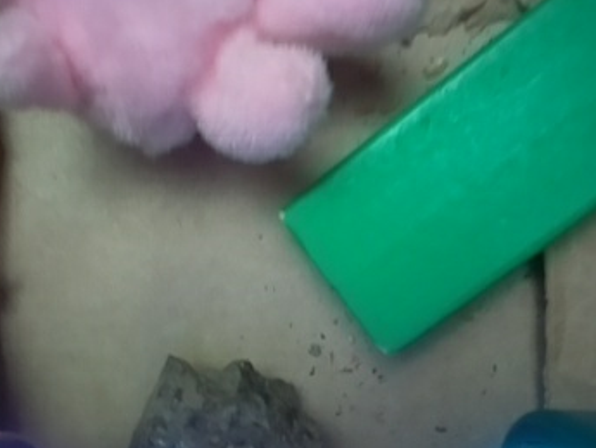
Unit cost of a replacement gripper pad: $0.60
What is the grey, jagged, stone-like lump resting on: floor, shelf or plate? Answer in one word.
Floor
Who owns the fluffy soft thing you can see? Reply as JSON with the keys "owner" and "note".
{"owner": null, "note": "can't tell from the photo"}
Judge whether point x=38, y=82 lies more than 100 millimetres away from the camera.
No.
Guess how far the flat green block at x=505, y=177 is from the lens.
~86 millimetres.
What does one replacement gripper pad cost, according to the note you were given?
$0.60 each
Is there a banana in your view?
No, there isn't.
